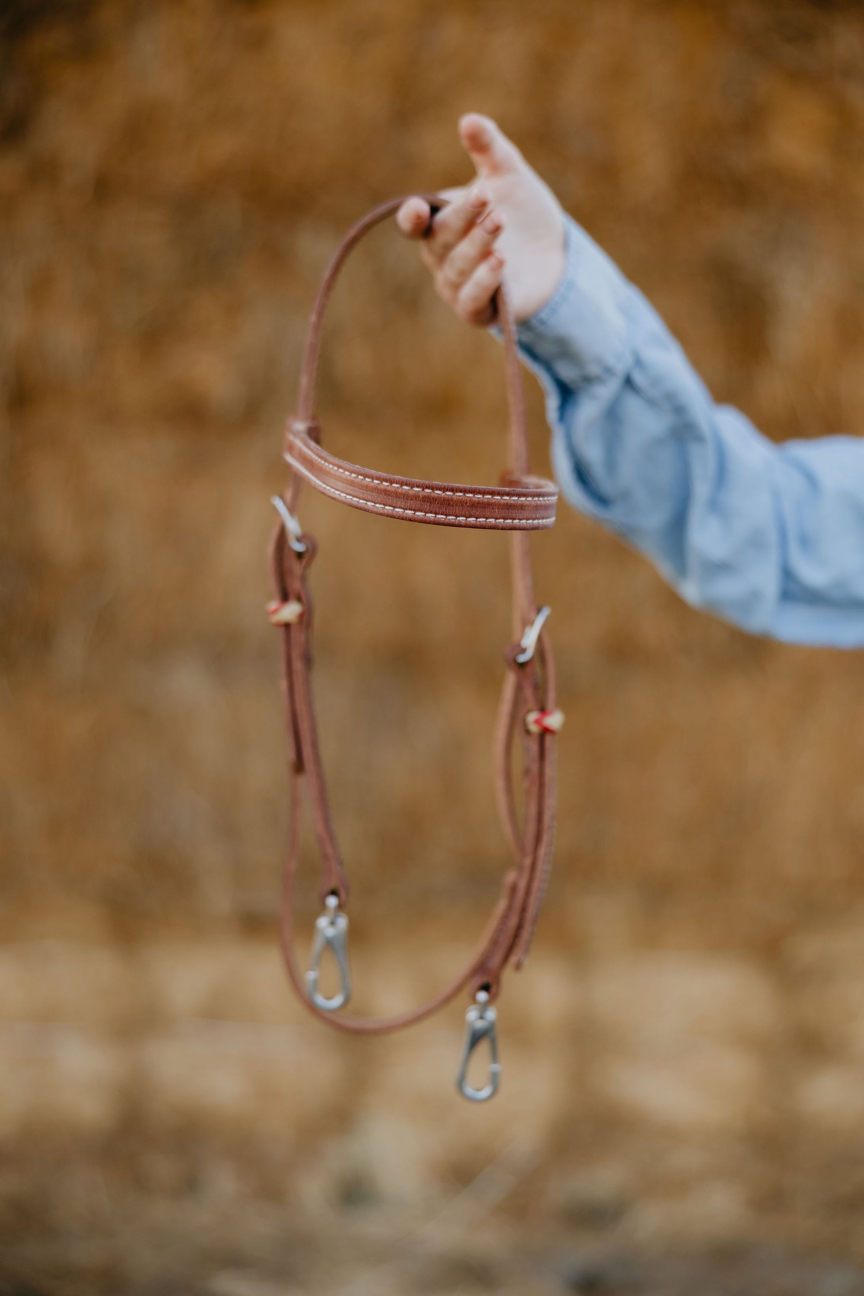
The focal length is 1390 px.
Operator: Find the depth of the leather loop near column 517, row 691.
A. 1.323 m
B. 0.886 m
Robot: B
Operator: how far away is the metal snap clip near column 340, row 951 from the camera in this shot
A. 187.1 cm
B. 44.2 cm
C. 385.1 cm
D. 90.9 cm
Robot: D
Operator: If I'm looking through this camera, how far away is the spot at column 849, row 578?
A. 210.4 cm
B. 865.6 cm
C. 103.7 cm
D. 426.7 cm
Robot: C
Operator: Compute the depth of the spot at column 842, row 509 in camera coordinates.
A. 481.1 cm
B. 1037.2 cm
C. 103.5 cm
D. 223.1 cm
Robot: C
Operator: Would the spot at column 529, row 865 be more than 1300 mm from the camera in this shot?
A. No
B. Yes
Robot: A
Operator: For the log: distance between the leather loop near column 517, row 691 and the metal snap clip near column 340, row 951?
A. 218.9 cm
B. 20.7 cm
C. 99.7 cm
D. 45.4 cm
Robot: B
